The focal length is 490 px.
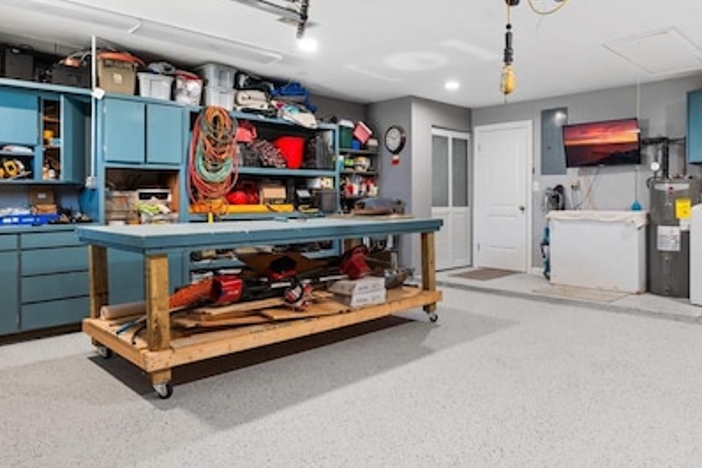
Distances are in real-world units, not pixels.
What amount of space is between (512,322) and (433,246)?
0.97 metres

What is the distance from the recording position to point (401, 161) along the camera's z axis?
672cm

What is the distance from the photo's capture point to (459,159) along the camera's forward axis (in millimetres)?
7470

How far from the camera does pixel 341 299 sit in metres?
3.80

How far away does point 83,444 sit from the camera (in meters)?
2.44

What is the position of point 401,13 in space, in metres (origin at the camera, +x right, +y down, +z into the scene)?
(0.41, -1.74, 3.70)

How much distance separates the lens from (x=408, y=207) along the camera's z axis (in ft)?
21.6

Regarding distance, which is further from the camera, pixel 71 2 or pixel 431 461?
pixel 71 2

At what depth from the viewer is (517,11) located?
3.52 m

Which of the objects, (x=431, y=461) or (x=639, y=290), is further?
(x=639, y=290)

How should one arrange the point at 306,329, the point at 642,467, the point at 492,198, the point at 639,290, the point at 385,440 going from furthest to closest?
the point at 492,198 → the point at 639,290 → the point at 306,329 → the point at 385,440 → the point at 642,467

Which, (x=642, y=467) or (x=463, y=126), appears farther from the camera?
(x=463, y=126)

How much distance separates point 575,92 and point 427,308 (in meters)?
3.93

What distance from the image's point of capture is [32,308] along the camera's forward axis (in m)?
4.31

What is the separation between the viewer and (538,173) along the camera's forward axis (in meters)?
6.68

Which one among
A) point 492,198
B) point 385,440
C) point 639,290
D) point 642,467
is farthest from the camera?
point 492,198

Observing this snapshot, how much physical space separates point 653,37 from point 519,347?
296cm

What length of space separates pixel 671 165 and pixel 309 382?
194 inches

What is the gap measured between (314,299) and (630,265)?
374 cm

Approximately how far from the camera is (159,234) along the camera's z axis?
2.83 m

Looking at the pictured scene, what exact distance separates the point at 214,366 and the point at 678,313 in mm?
4066

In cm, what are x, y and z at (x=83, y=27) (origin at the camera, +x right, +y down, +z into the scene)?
(-219, -175, 435)

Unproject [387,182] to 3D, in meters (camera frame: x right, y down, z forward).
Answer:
(0.57, -0.75, 6.96)
